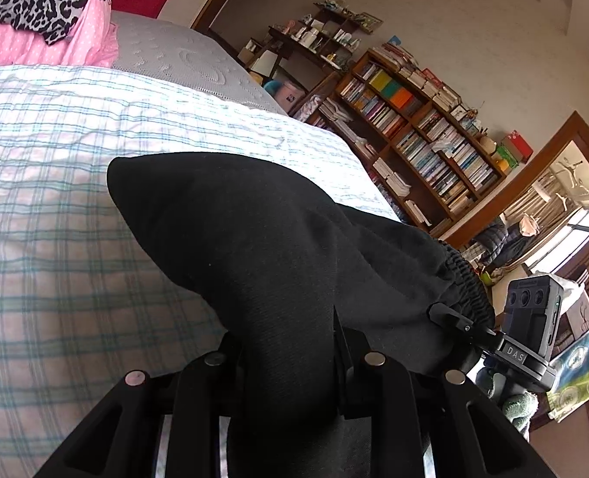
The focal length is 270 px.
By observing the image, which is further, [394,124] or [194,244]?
[394,124]

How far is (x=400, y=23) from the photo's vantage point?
1.872 meters

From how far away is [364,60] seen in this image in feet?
6.719

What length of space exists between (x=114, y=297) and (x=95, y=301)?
18 millimetres

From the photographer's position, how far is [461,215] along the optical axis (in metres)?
1.729

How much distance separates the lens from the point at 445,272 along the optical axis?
0.738 feet

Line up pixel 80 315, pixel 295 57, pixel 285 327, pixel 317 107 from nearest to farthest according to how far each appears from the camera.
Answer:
pixel 285 327 → pixel 80 315 → pixel 317 107 → pixel 295 57

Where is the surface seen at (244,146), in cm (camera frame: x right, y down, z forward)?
(-8.8, -16.2, 44.5)

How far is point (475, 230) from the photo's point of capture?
1.802 m

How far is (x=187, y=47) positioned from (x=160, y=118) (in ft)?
4.952

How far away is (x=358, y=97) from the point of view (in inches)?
86.53

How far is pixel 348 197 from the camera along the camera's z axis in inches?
23.00

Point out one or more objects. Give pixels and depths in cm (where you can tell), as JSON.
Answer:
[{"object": "plaid bedspread", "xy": [38, 235]}, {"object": "gathered waistband", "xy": [463, 274], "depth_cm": 22.7}, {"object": "bookshelf", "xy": [420, 135], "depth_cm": 188.9}, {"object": "doorway", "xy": [559, 213]}, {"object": "black pants", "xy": [254, 235], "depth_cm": 10.3}]

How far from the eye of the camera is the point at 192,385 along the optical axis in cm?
6.6

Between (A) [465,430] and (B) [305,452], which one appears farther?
(B) [305,452]

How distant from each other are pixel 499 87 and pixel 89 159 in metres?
2.485

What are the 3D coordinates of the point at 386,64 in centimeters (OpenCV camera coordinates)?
(81.7, -155.5, 191.0)

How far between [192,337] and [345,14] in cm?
329.0
